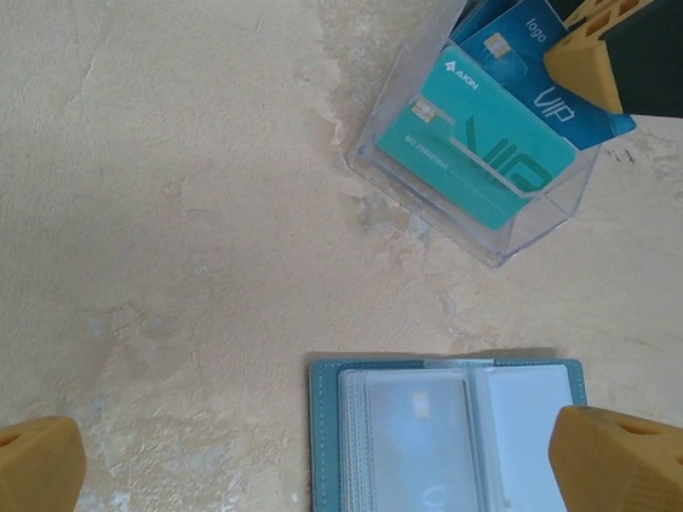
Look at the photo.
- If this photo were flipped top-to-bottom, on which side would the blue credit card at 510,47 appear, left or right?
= right
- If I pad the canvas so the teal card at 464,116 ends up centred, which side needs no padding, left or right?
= left
